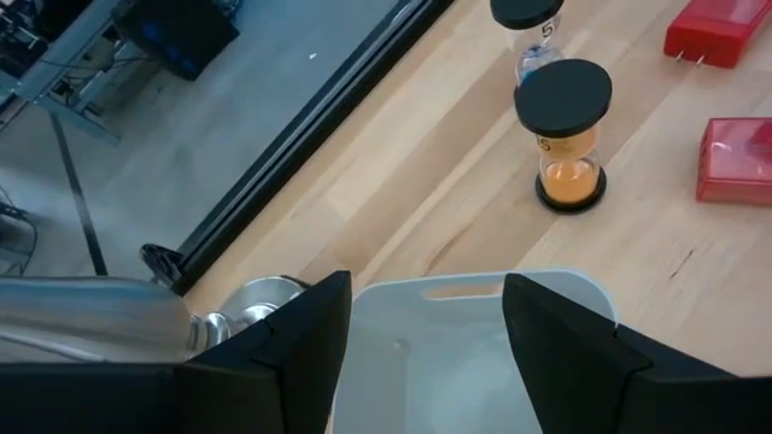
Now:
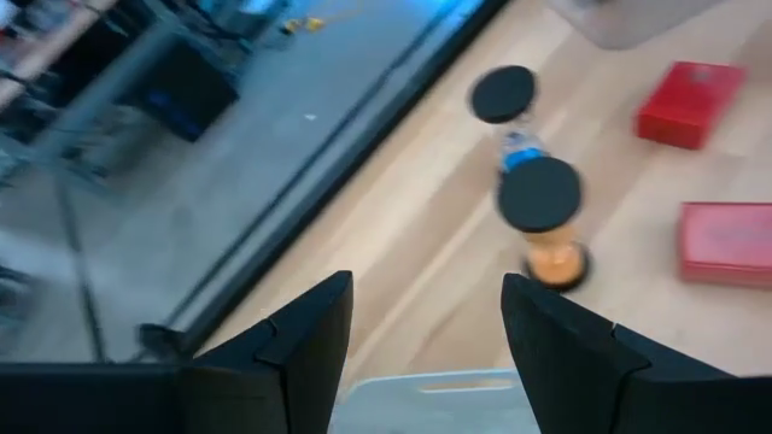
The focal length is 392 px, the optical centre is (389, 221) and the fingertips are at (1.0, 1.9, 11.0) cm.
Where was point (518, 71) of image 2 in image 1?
out of view
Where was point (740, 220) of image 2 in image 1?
[768, 134]
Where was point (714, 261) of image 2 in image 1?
[738, 176]
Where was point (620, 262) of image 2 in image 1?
[636, 182]
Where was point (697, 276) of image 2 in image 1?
[716, 195]
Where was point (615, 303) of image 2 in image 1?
[627, 224]
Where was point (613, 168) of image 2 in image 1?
[637, 88]
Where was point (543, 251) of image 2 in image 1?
[558, 164]
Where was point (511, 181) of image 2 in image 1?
[532, 84]
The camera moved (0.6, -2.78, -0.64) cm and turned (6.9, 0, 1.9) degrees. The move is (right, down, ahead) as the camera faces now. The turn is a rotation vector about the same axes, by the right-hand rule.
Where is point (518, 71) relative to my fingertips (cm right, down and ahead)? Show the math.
Same point in image 1: out of view, so can't triangulate
Estimated depth ~ 26.4 cm
Right of the camera = (x - centre x) * depth / focal length = (518 - 389) * 26.4 / 392 = 8.7 cm
Down from the camera = (y - centre y) * depth / focal length = (71 - 221) * 26.4 / 392 = -10.1 cm
From the fingertips = (right, down, depth) - fingertips = (8.7, -10.1, 26.4) - (1.0, 1.9, 11.0) = (7.7, -12.0, 15.4) cm
Would the fingertips close on that exact spot? no
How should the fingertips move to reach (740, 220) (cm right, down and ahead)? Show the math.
Same point in image 1: (768, 134)
Lens distortion: small
Without the rotation = (768, 134) rotated by (-6.9, 0, -1.9) degrees = (758, 170)
Shift in y = 170 - 220 = -50 px
Pixels from centre = 170 - 221 = -51 px
Depth = (focal length * move down - pixels from centre * move ahead) / shift = (392 * (-2.78) - (-51) * (-0.64)) / (-50) = (-1089.76 - 32.64) / (-50) = -1122.4 / (-50) = 22.4 cm
Right of the camera ~ 20.3 cm
Down from the camera ~ -0.1 cm
From the fingertips = (right, down, depth) - fingertips = (20.3, -0.1, 22.4) - (1.0, 1.9, 11.0) = (19.3, -2.0, 11.4) cm
Would the fingertips close on that exact spot? no
